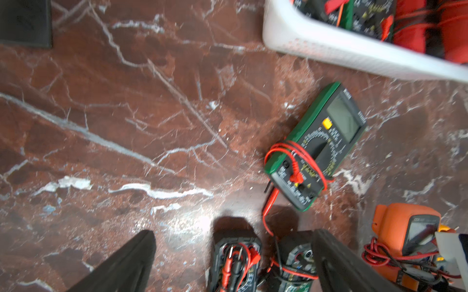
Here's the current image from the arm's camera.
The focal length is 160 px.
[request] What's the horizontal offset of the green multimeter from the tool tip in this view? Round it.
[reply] right: 13 centimeters
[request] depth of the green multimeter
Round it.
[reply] approximately 23 centimeters
